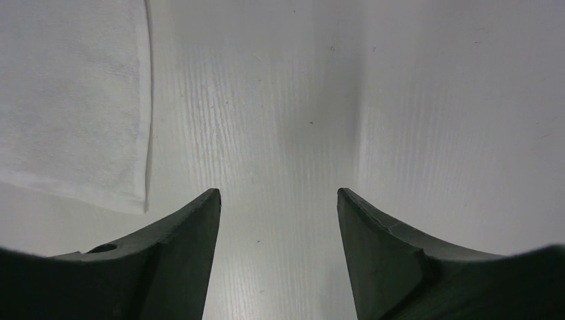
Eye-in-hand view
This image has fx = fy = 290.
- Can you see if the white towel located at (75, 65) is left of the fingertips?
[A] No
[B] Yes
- [B] Yes
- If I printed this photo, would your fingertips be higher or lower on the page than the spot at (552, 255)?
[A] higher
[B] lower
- [A] higher
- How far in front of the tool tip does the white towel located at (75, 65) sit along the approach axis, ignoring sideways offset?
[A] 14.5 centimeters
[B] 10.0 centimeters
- [B] 10.0 centimeters
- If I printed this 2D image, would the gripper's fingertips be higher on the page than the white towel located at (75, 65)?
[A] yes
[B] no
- [B] no
